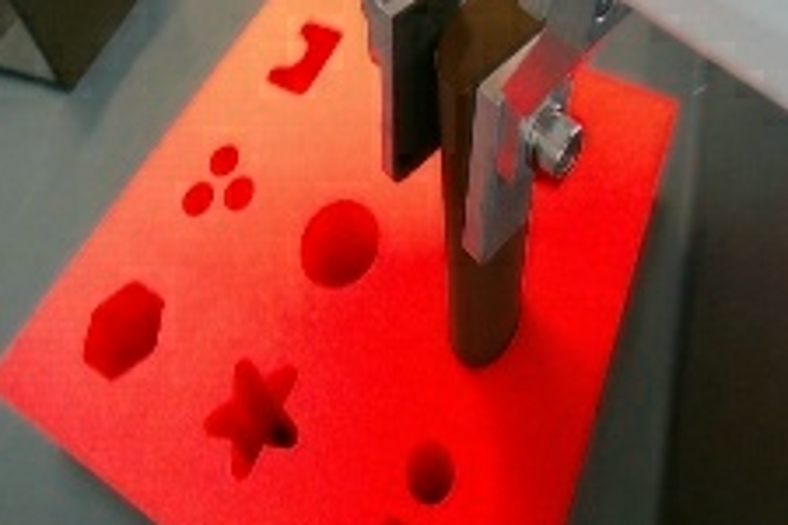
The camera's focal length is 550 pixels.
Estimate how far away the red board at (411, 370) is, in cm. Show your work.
True span: about 22.8 cm
Opposite edges: (79, 259), (591, 431)
Span in the image = sqrt((591 - 79)^2 + (431 - 259)^2) = 540 px
Distance from the camera = focal length * true span / span in the image = 550 * 22.8 / 540 = 23.2 cm
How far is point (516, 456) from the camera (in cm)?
19.4
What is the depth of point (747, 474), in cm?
18.1
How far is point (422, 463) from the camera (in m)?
0.201
